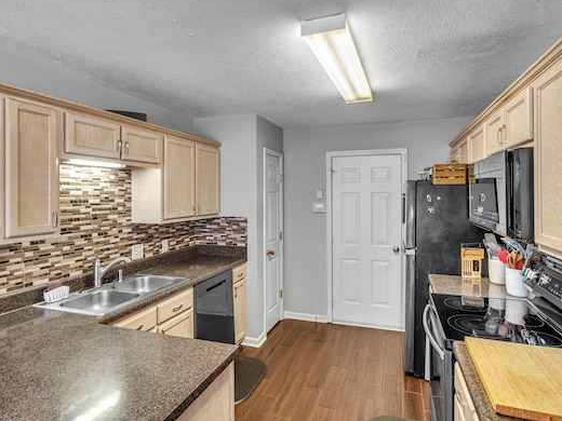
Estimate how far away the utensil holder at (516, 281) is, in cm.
213.9
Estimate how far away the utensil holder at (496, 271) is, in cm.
242.0
